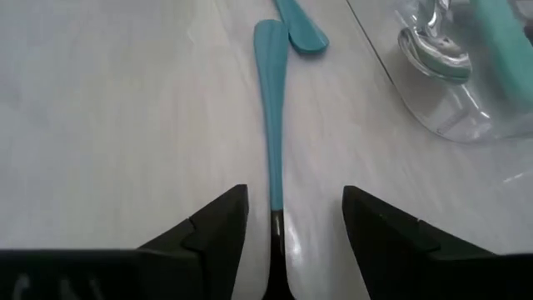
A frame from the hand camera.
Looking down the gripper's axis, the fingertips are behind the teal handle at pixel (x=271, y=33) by 7.4 cm.
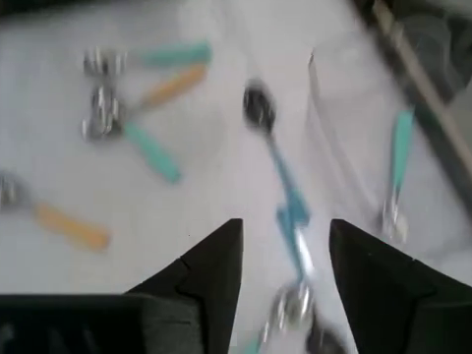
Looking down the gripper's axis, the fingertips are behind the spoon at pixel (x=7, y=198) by 27.8 cm.
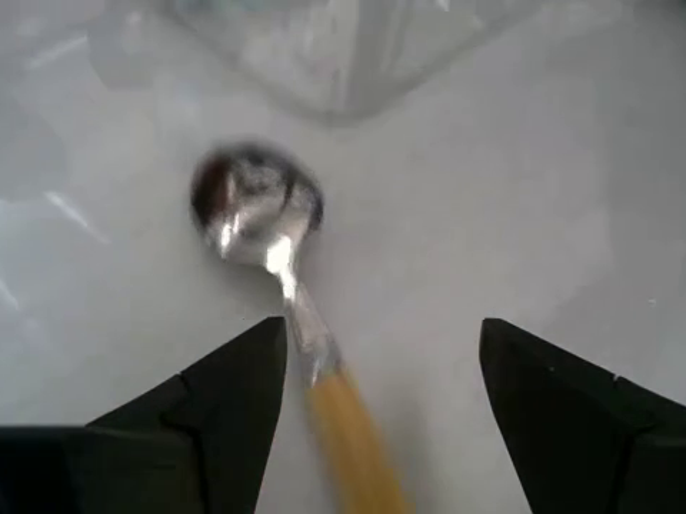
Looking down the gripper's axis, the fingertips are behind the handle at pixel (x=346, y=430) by 0.9 cm.
